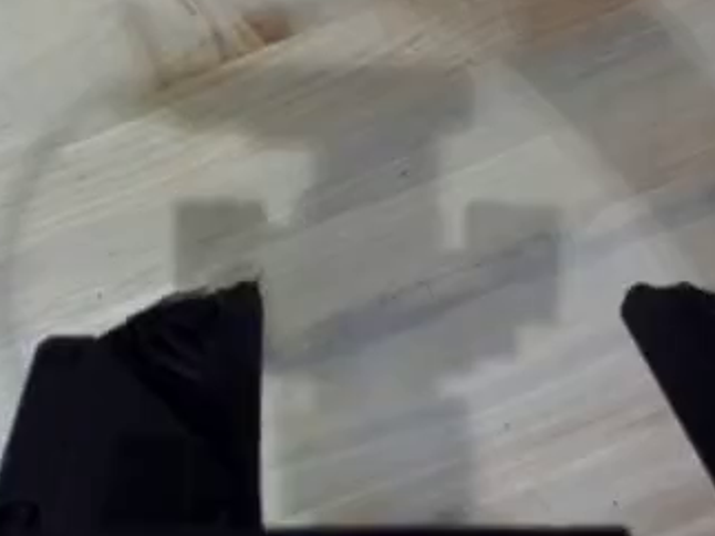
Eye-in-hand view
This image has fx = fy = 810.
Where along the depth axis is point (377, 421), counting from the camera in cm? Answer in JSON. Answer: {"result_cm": 42.4}
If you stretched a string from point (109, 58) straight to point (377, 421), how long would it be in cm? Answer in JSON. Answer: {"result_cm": 22.8}
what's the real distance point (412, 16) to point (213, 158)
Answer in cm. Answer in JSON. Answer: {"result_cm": 12.0}
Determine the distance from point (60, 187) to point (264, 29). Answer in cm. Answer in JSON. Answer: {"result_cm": 12.8}
